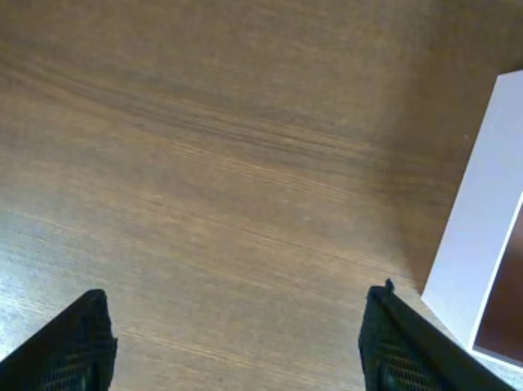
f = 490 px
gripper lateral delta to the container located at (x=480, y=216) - right by 6.6 inches
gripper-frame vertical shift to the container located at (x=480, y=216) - down by 4.9 inches
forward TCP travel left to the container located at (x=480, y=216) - 8.3 inches
